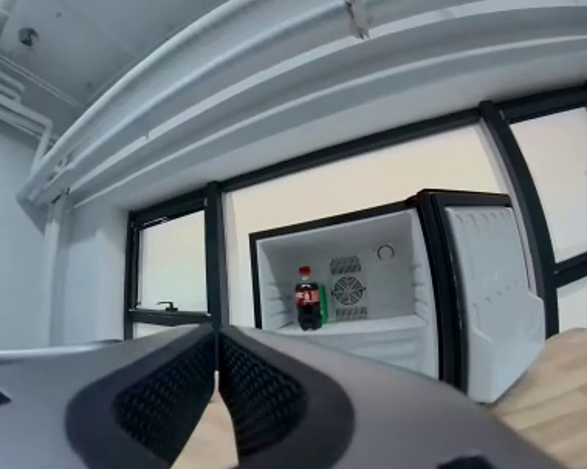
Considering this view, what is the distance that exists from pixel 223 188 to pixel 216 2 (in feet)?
5.248

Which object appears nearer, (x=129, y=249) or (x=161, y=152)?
(x=161, y=152)

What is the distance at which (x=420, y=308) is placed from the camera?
0.540 meters

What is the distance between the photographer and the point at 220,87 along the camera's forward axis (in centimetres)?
93.3

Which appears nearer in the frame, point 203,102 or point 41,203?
point 203,102

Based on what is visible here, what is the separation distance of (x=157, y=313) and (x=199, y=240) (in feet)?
2.015

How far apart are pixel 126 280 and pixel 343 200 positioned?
1.719 metres

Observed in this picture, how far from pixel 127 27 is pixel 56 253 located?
2.227 metres

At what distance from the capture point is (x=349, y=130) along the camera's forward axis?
1169mm

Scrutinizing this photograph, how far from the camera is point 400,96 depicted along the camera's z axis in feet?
3.135

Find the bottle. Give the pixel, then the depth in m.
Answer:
(308, 297), 0.594 m

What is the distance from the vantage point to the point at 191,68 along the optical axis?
85.9cm

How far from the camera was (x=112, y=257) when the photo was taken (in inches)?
58.12

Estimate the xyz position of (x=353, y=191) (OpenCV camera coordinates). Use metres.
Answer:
(0.329, -0.228, 1.283)

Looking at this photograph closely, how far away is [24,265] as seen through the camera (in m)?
1.256

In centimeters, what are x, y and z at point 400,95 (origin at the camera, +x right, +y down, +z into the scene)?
(50.4, -59.0, 94.7)

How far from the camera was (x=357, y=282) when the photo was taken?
70.4cm

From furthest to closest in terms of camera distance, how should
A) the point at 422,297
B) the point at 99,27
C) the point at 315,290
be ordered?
the point at 99,27 > the point at 315,290 > the point at 422,297
